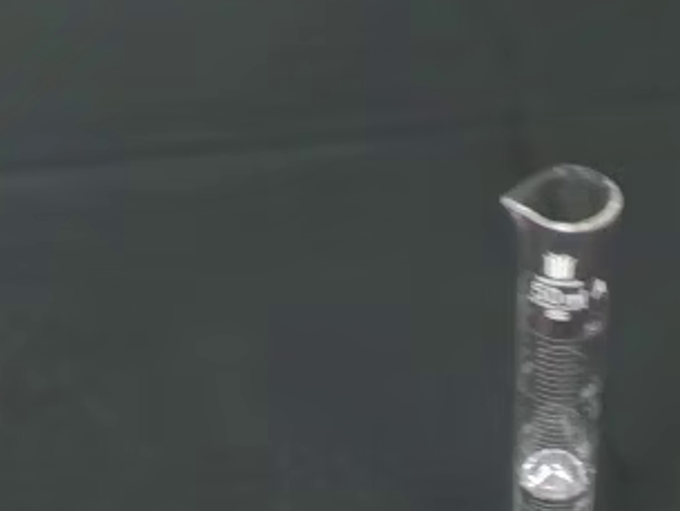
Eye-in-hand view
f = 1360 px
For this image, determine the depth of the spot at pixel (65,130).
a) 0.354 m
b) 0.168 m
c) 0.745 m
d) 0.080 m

c

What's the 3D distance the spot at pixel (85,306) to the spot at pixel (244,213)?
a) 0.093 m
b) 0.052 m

a

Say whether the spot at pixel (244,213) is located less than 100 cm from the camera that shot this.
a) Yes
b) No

a

